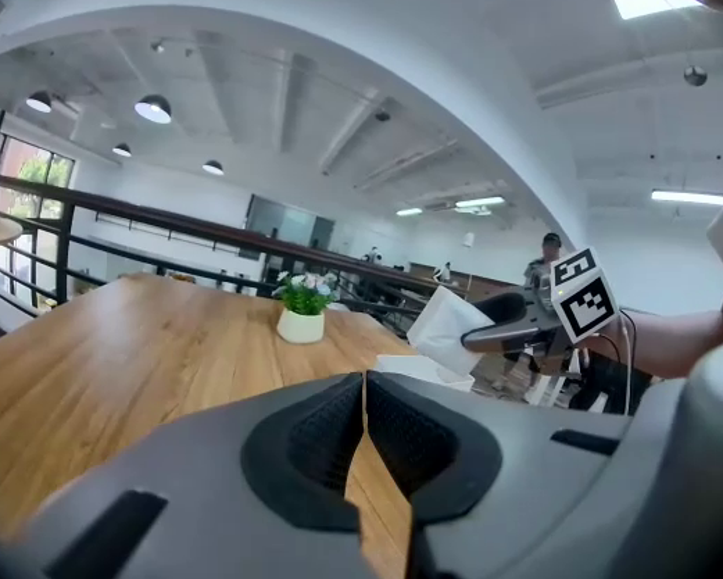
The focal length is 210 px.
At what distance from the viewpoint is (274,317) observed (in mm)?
670

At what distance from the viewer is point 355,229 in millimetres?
7085

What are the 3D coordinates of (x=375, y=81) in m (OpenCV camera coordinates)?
(0.098, -1.347, 0.990)

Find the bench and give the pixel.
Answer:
(115,357)

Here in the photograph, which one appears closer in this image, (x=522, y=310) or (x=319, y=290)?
(x=522, y=310)

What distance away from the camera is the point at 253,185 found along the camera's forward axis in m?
5.573

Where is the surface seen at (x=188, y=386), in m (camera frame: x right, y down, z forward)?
(-0.275, 0.163, 0.270)

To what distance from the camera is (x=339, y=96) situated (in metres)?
2.855

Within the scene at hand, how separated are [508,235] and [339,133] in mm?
4708

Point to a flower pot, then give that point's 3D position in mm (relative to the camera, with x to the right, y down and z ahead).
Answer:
[303, 325], at (-153, 97, 547)

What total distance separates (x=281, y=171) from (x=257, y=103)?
2607 millimetres

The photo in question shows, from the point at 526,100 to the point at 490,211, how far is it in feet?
9.565

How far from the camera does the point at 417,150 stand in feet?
12.717

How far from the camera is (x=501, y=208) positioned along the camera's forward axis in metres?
4.327

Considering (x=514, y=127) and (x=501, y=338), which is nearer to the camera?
(x=501, y=338)

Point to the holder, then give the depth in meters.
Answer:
[410, 368], 0.480 meters

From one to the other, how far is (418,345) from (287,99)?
495.7cm

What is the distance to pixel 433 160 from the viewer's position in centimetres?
388.1

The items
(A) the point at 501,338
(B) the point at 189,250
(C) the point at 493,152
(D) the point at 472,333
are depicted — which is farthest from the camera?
(B) the point at 189,250

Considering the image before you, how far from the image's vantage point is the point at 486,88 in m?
1.215
